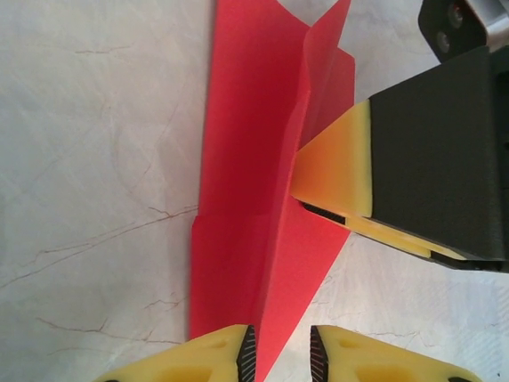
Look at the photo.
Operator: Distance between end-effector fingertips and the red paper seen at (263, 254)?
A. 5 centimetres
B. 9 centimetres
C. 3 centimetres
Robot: A.
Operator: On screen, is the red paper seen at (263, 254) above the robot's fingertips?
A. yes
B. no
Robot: A.
